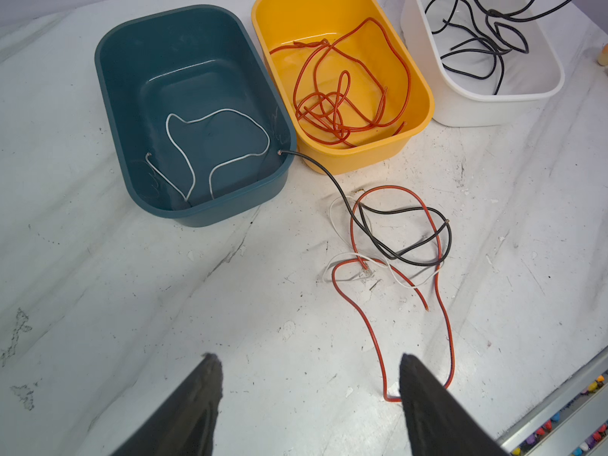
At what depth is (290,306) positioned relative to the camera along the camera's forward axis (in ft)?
0.893

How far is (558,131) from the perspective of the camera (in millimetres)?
354

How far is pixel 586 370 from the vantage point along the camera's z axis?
0.262 m

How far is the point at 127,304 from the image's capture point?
270 millimetres

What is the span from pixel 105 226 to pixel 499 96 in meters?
0.468

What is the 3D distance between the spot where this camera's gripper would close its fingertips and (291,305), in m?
0.181

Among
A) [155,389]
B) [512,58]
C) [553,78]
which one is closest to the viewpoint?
[155,389]

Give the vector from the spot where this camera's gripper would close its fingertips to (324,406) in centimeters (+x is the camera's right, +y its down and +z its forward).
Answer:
(1.7, 10.9, 15.1)

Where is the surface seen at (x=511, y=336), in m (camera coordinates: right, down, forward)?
(0.223, 0.109, 0.268)

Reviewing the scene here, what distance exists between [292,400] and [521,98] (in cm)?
39.8

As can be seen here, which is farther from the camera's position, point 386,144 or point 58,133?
point 58,133

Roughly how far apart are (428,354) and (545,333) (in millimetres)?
136

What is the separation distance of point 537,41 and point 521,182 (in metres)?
0.179

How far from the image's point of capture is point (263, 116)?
0.335m

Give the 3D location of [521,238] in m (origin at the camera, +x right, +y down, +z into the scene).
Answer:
(0.266, 0.012, 0.302)

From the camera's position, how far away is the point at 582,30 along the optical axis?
42.3 cm

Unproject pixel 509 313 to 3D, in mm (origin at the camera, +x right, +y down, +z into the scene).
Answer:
(227, 88, 275)

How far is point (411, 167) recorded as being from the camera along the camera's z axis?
32.8 centimetres

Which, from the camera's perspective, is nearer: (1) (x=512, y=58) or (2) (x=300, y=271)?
(2) (x=300, y=271)

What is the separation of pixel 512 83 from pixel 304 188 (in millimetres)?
346

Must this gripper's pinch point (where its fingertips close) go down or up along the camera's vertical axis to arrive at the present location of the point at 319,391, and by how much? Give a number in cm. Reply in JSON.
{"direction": "down", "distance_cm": 9.8}

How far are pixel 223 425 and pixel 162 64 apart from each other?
15.68 inches

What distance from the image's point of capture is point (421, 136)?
344 millimetres

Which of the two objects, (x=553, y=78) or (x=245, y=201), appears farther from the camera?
(x=553, y=78)

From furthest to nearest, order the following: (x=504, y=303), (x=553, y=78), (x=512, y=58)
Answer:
(x=512, y=58)
(x=553, y=78)
(x=504, y=303)

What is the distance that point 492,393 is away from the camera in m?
0.251

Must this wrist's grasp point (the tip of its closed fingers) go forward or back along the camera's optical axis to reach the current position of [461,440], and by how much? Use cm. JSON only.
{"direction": "back", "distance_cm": 3.4}
